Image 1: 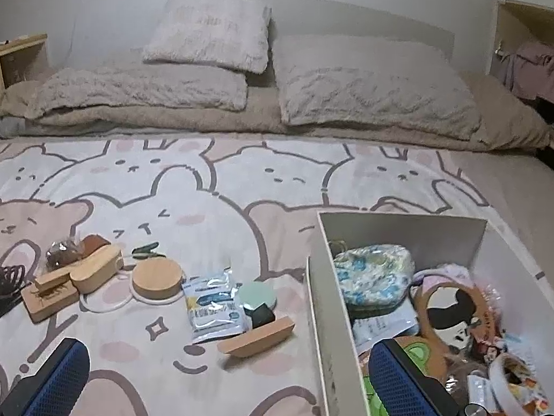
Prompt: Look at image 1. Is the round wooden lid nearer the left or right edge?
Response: left

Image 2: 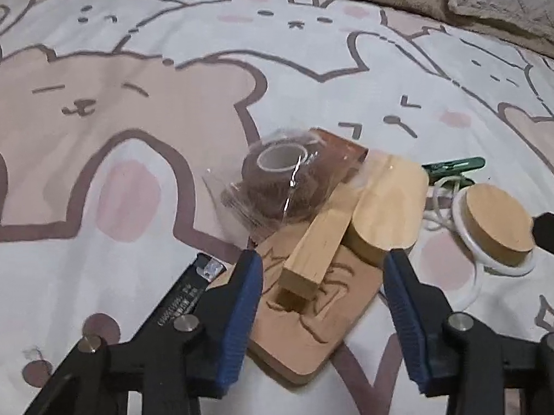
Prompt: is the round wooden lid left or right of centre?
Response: right

